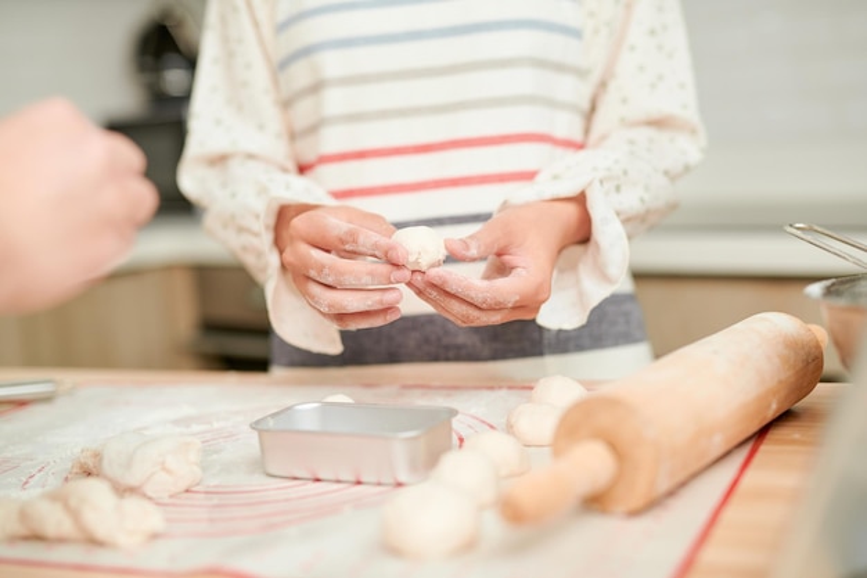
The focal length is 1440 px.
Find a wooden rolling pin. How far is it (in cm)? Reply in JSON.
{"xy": [672, 417], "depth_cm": 95.2}
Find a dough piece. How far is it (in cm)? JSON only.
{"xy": [144, 463], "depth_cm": 103.0}
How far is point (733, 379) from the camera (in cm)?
102.5
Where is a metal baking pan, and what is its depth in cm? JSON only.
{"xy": [355, 441], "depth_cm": 101.8}
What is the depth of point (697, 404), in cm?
98.1
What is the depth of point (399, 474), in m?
1.015
